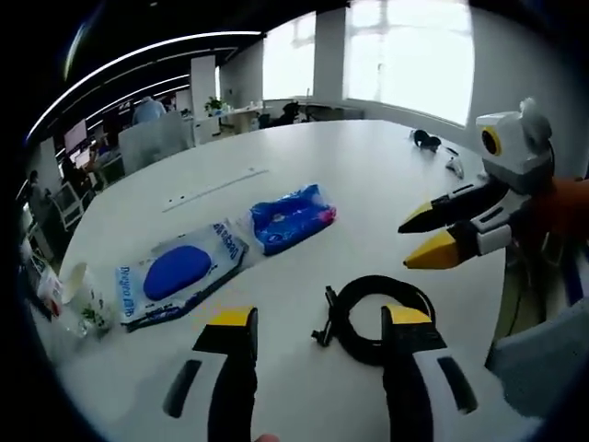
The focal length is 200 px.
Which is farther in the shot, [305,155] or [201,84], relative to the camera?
[201,84]

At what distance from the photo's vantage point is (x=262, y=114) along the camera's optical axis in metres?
2.29

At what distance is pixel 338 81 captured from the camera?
2.20 m

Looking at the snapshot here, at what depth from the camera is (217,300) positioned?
0.20m

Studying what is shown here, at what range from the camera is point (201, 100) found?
12.454 ft

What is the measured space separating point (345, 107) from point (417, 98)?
0.93 m

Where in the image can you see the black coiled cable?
(375, 315)

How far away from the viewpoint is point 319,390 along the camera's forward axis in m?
0.13

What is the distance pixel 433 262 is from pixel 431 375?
0.10 meters

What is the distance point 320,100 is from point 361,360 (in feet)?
10.55

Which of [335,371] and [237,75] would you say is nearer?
[335,371]

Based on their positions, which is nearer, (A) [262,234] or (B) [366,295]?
(B) [366,295]

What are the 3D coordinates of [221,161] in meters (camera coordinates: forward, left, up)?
(0.562, 0.300, 0.213)

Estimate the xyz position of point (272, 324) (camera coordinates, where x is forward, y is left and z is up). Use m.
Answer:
(0.179, 0.041, -0.100)

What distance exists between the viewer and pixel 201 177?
0.47 meters

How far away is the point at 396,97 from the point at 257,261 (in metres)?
2.48

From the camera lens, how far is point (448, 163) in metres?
0.60

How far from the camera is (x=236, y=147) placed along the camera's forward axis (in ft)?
2.27
